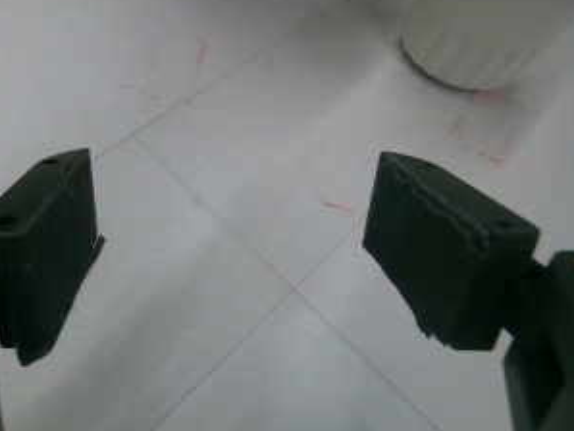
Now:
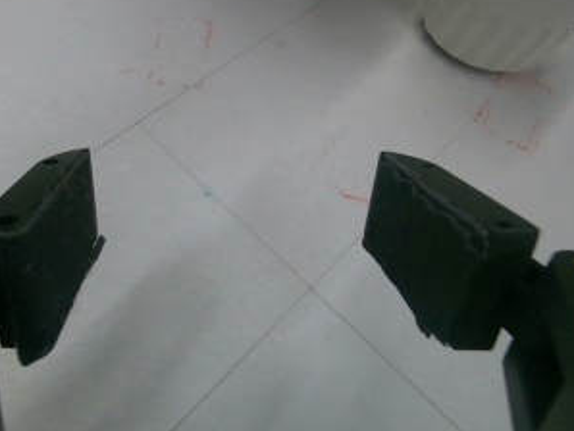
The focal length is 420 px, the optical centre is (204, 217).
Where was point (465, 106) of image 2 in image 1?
[441, 121]
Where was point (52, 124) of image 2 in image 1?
[53, 135]
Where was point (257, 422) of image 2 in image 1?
[240, 414]
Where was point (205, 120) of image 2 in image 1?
[196, 132]
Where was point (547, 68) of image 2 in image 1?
[519, 86]
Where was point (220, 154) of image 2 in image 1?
[210, 165]
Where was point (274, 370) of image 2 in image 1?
[257, 365]
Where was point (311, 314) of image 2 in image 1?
[292, 314]
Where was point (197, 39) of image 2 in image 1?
[190, 57]
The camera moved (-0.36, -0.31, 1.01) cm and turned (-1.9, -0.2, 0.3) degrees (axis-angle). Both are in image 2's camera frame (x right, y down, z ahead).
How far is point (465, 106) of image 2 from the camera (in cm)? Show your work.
Same point in image 1: (441, 121)
Lens distortion: small
Without the rotation = (441, 121) rotated by (1.9, 0.2, -0.3) degrees = (444, 105)
Parallax in x = 444 - 465 = -21 px
Pixels from centre = 444 - 204 = 240 px
Depth = (focal length * move right - pixels from centre * move ahead) / parallax = (420 * (-0.36) - 240 * 1.01) / (-21) = (-151.2 - 242.4) / (-21) = -393.6 / (-21) = 18.7 cm
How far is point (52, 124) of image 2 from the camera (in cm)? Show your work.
Same point in image 1: (53, 135)
Lens distortion: small
Without the rotation = (53, 135) rotated by (1.9, 0.2, -0.3) degrees = (53, 121)
Parallax in y = 121 - 124 = -3 px, too small to triangulate
Depth ~ 16.8 cm
